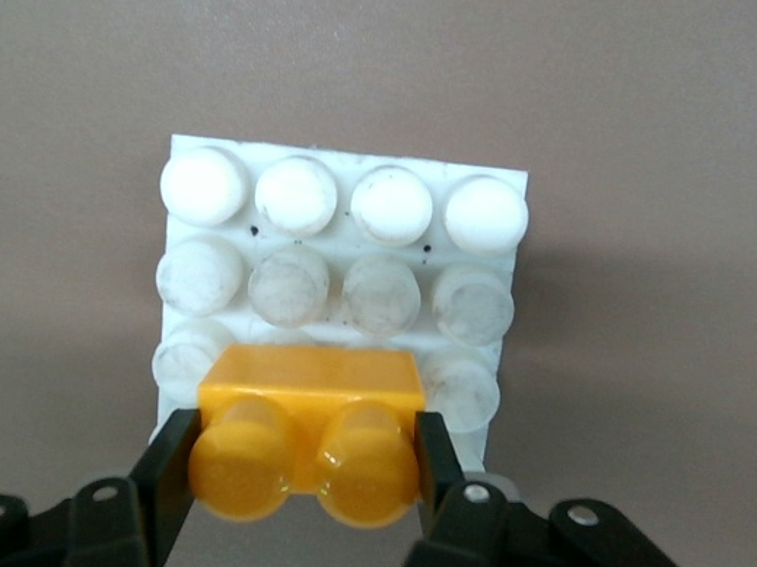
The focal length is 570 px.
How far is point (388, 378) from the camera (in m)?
0.167
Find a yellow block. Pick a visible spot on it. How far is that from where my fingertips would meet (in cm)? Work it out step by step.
Where the fingertips would meet: pixel (307, 438), depth ≈ 16.4 cm
Yellow block: pixel (298, 419), depth ≈ 15.2 cm
Forward = object depth - fingertip depth = 15.2 - 16.4 = -1.2 cm
Right of the fingertips ≈ -0.2 cm
Down from the fingertips ≈ -1.0 cm
Straight-line distance = sqrt(forward^2 + right^2 + down^2) = sqrt((-1.2)^2 + (-0.2)^2 + (-1.0)^2) = 1.6 cm
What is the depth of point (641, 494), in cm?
22.3
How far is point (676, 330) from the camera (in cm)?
21.1
